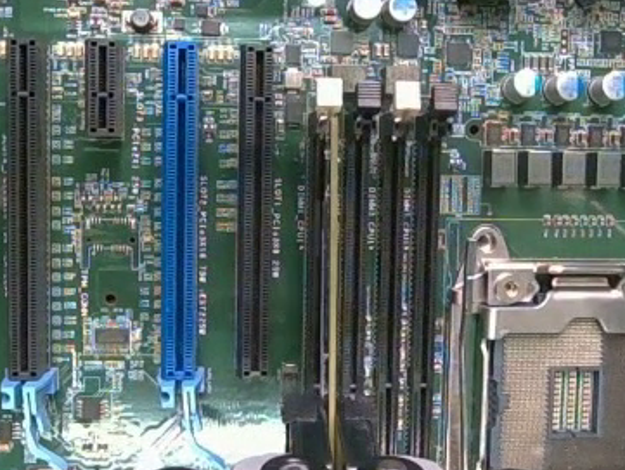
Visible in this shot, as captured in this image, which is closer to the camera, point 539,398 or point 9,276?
point 9,276

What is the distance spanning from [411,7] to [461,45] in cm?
2.0

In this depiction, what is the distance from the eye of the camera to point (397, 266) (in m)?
0.197

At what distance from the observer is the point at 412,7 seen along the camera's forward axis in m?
0.185

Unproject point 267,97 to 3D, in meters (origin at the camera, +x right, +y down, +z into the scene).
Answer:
(-0.012, -0.037, 0.183)

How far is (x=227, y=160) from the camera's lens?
19.0cm

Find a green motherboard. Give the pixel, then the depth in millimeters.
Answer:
(132, 290), 190 millimeters

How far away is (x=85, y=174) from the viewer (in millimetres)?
185

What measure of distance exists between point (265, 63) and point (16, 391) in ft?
0.356

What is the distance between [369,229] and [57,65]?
9.8 centimetres

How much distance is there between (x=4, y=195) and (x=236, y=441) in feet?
0.311

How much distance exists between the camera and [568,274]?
202 millimetres

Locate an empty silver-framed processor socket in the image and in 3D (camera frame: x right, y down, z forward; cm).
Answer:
(575, 382), at (7.8, 4.3, 20.6)

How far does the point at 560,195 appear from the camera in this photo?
20.3cm

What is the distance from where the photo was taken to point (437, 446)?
0.204 m

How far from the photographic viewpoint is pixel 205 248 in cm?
19.1

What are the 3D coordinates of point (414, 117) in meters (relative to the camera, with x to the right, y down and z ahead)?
(0.027, -0.031, 0.182)
